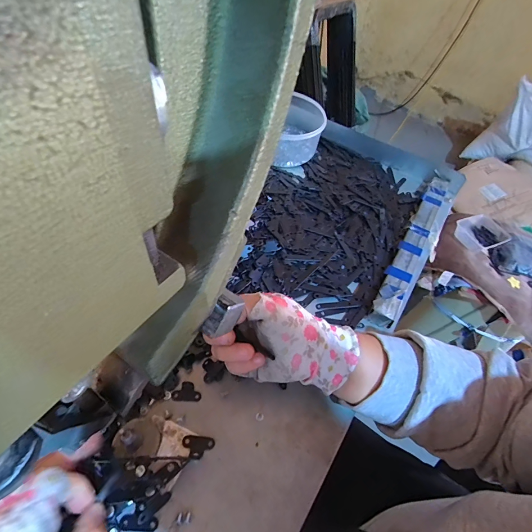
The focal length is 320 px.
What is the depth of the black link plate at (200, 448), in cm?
29.9
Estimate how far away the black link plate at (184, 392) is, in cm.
32.8
